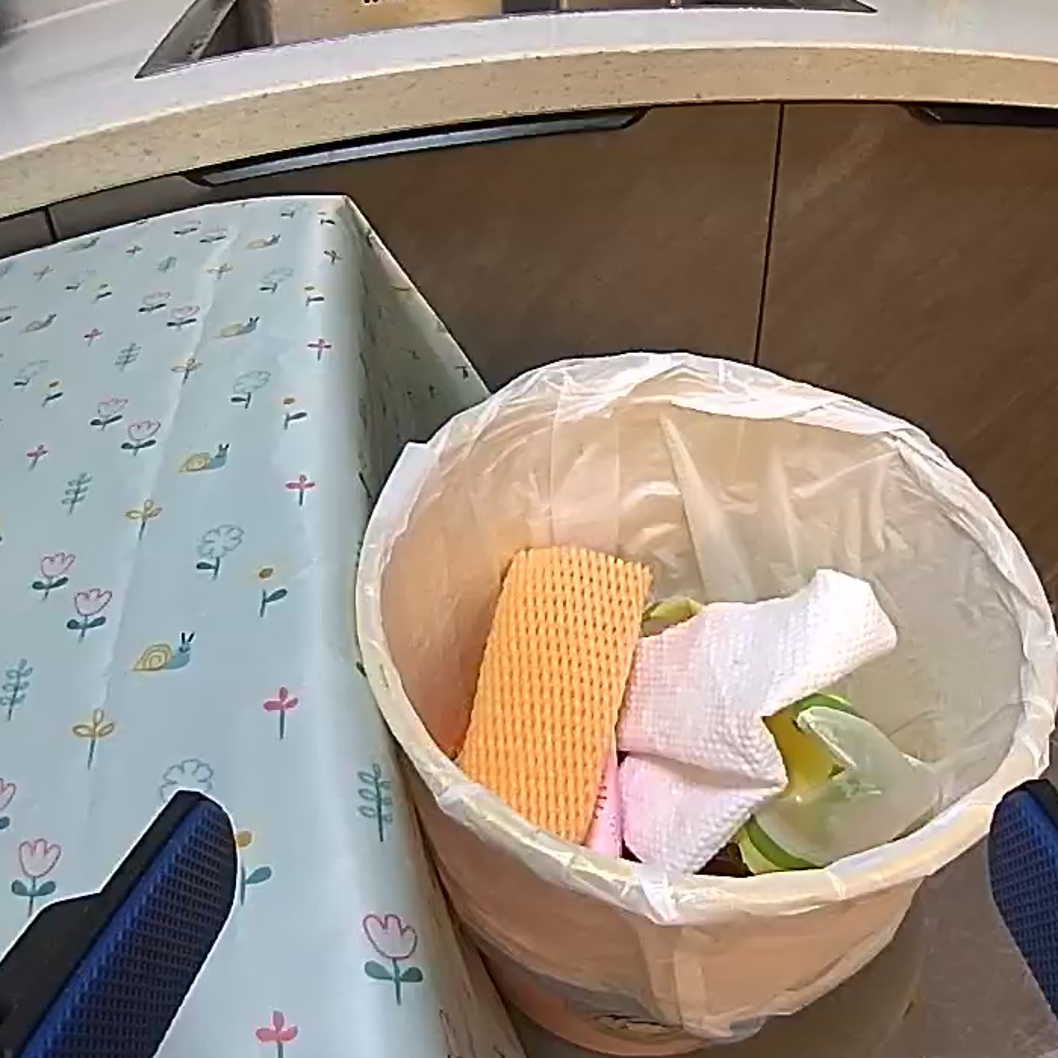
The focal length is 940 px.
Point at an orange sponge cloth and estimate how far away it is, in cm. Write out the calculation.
Pixel: (571, 606)
Opposite edges: (480, 671), (621, 705)
Apparent size = √((621 - 480)² + (705 - 671)²) = 145 px
Real size ≈ 6.0 cm
Distance from the camera = focal length · real size / apparent size = 940 · 6.0 / 145 = 38.9 cm
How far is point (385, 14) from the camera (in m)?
0.894
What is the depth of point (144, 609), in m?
0.288
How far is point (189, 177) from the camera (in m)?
0.522
